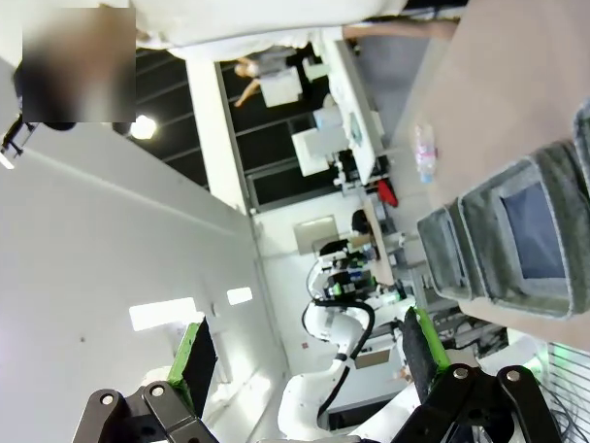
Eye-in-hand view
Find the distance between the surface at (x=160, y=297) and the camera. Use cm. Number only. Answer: 258.3
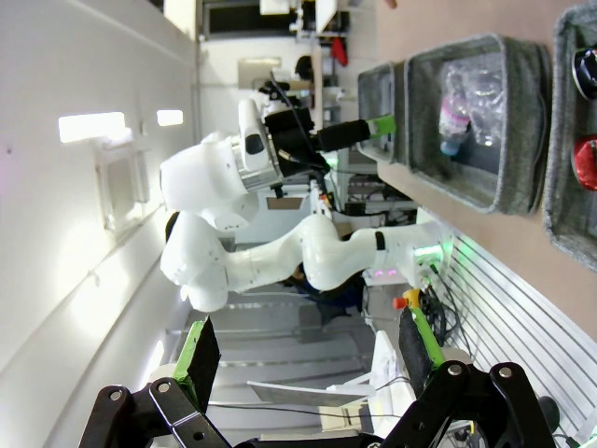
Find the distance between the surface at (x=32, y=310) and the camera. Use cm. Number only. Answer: 151.0
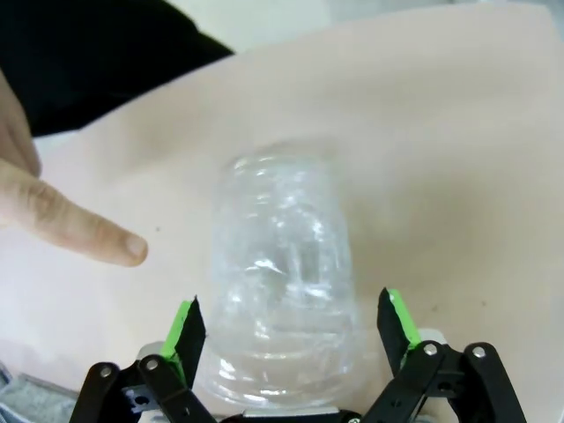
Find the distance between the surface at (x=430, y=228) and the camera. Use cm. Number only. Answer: 17.1
